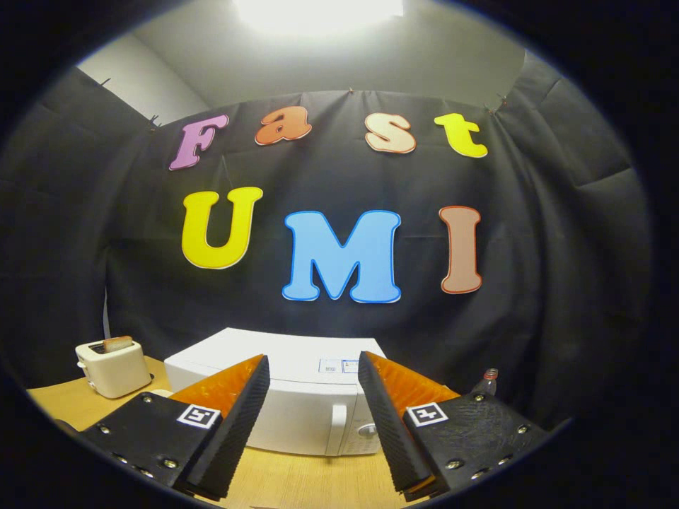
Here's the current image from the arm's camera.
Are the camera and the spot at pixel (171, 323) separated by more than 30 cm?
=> Yes.
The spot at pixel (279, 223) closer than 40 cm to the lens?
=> No.
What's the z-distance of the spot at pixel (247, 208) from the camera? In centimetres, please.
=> 68.0 cm.
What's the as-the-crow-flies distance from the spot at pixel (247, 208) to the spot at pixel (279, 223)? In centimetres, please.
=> 12.7 cm.
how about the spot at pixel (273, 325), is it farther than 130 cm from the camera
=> No.
